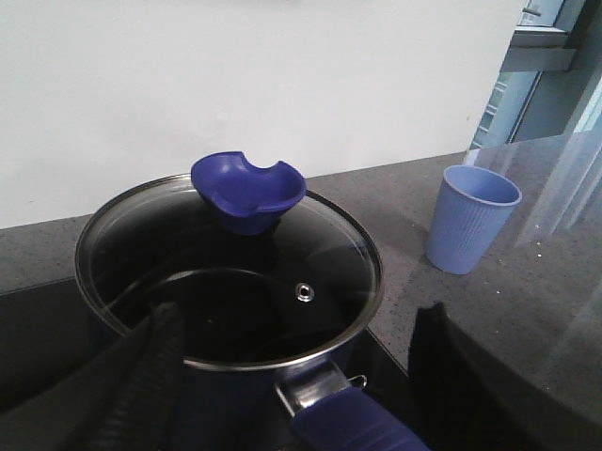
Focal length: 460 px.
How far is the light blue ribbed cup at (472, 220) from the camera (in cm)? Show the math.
Real size ~ 12.1 cm
Edges: (459, 273), (486, 169)
Size in the image = sqrt((486 - 459)**2 + (273 - 169)**2) = 107 px
Depth = focal length * real size / size in the image = 460 * 12.1 / 107 = 52.0 cm
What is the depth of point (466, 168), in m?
0.530
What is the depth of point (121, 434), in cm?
7.8
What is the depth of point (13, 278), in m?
0.407
